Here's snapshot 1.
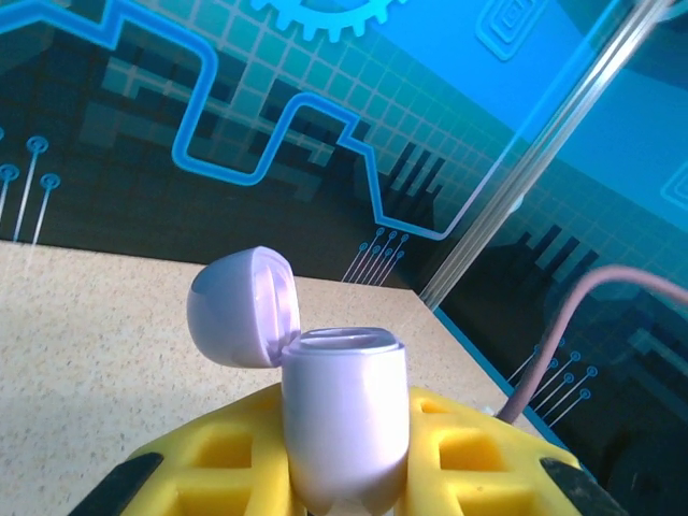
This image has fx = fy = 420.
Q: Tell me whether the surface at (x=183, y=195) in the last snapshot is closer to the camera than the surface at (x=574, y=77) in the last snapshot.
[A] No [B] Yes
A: [B]
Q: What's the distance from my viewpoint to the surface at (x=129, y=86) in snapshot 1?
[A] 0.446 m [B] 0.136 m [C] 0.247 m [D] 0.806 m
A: [A]
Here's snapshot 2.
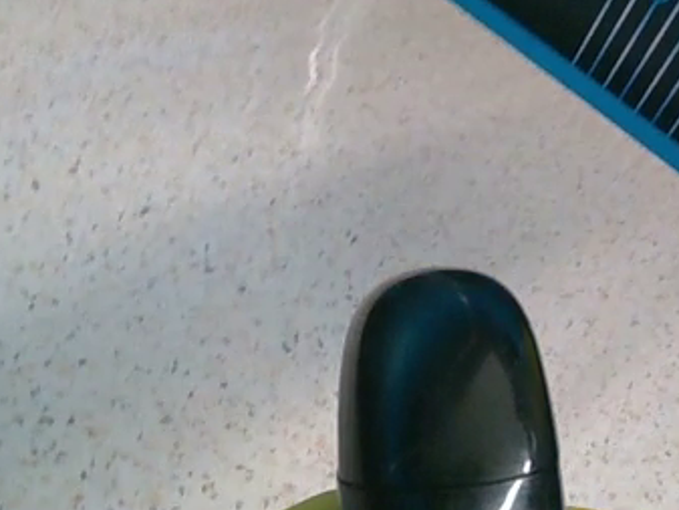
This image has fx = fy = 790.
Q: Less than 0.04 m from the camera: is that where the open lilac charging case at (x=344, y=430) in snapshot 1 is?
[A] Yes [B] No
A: [B]
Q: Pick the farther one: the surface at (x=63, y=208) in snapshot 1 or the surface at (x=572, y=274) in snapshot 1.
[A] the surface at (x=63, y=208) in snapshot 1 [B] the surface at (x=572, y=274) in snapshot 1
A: [B]
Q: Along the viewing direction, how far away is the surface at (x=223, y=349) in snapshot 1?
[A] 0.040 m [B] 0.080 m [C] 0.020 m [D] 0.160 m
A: [B]
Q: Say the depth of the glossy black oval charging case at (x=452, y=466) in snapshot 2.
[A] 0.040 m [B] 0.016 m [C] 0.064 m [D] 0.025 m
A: [C]
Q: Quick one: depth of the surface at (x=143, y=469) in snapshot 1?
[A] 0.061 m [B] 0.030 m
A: [A]
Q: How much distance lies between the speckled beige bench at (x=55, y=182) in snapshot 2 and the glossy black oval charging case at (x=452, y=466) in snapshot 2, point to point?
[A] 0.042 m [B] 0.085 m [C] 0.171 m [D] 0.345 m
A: [D]
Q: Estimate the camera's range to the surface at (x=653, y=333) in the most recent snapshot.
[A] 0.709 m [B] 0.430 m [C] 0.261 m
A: [B]
